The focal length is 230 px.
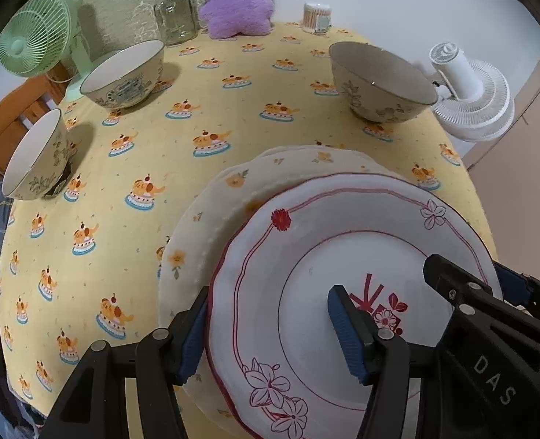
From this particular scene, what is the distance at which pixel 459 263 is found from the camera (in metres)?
0.11

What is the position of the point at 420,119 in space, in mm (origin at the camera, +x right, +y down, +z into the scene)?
(210, -144, 243)

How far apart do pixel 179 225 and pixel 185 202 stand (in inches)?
2.08

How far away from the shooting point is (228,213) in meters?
0.14

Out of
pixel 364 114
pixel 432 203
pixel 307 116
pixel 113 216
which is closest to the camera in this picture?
pixel 432 203

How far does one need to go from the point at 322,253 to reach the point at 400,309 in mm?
64

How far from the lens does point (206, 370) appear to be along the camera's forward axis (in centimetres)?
9.5

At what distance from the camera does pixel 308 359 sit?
104 mm

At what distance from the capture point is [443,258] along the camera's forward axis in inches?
3.87

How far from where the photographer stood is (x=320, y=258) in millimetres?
132

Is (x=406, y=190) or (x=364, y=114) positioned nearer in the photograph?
(x=406, y=190)

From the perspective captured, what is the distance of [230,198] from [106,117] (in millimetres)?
274

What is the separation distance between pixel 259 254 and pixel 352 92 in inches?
6.91

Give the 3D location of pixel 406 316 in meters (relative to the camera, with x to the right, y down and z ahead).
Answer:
(0.086, 0.060, 0.114)

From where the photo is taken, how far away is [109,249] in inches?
6.55

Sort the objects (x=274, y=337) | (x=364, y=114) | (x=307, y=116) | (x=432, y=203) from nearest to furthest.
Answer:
(x=274, y=337), (x=432, y=203), (x=364, y=114), (x=307, y=116)

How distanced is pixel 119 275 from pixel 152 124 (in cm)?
17.5

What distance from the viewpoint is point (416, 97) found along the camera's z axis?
0.19m

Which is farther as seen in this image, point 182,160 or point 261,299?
point 182,160

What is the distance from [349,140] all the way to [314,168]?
0.319 feet

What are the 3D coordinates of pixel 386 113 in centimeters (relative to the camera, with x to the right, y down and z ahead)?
(11.2, -10.4, 18.0)

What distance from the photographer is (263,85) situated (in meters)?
0.25

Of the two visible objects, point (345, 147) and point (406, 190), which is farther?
point (345, 147)
